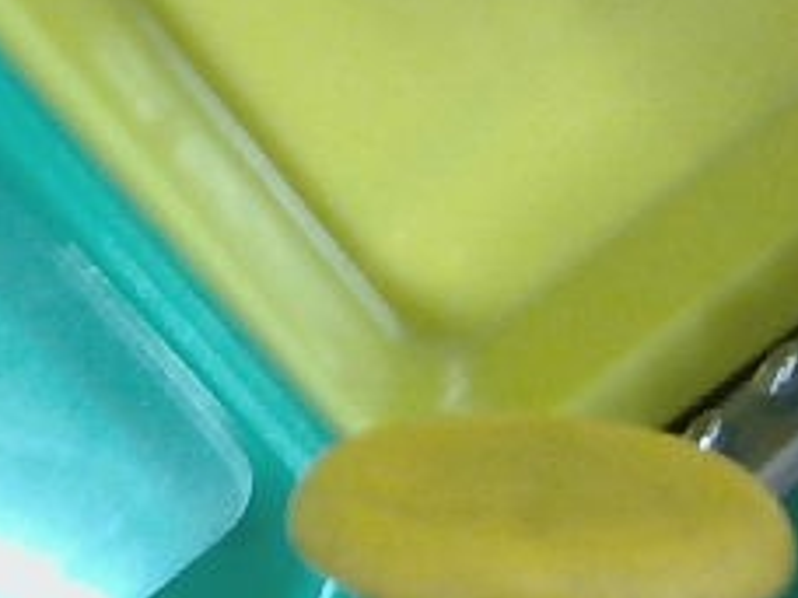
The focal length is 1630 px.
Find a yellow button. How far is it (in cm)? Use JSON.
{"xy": [505, 533], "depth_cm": 13.0}
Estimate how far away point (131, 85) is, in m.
0.269
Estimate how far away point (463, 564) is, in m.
0.127
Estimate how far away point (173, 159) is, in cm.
26.8
